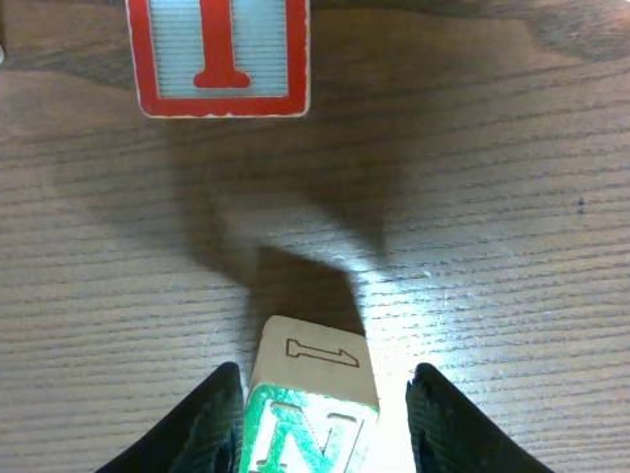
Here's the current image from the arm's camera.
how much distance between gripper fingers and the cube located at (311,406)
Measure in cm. 0.5 centimeters.
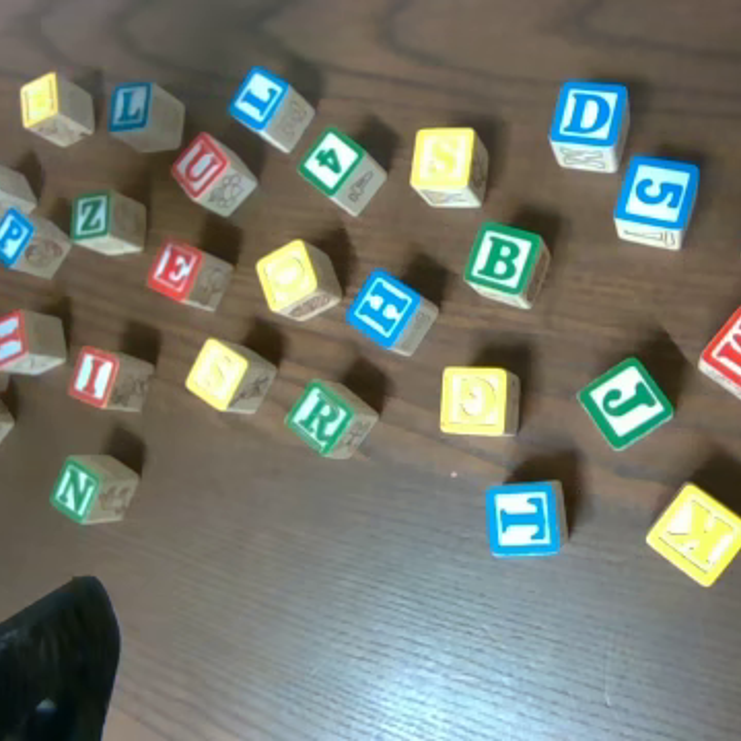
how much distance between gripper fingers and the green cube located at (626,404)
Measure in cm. 20.6 centimeters.
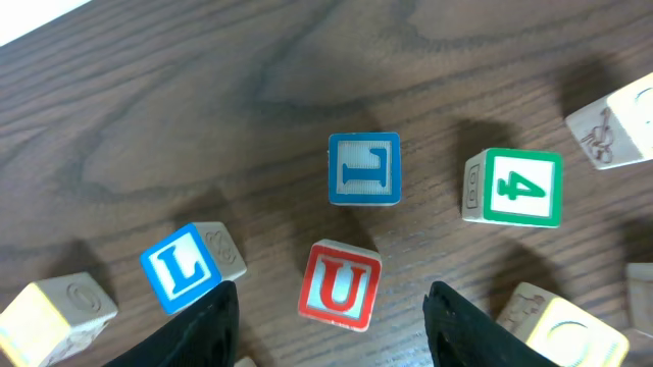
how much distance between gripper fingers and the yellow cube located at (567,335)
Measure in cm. 9.9 centimeters.
